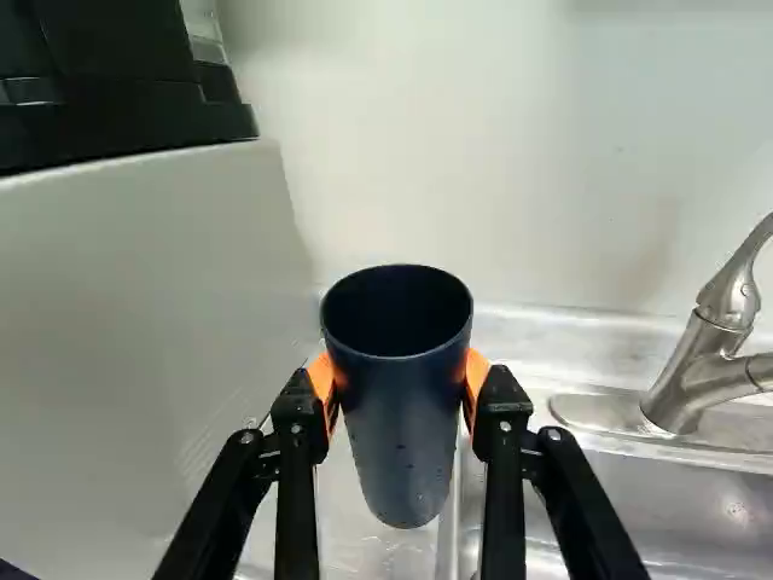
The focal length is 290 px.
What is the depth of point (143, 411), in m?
0.22
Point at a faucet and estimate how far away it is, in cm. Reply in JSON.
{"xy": [704, 375], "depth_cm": 28.0}
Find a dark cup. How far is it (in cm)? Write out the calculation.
Pixel: (395, 320)
Edges: (396, 265), (396, 526)
Size in the image = 526 - 265 = 261 px
Actual size ~ 13.9 cm
Distance = focal length * actual size / size in the image = 290 * 13.9 / 261 = 15.4 cm
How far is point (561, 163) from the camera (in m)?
0.33
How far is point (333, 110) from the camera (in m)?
0.36
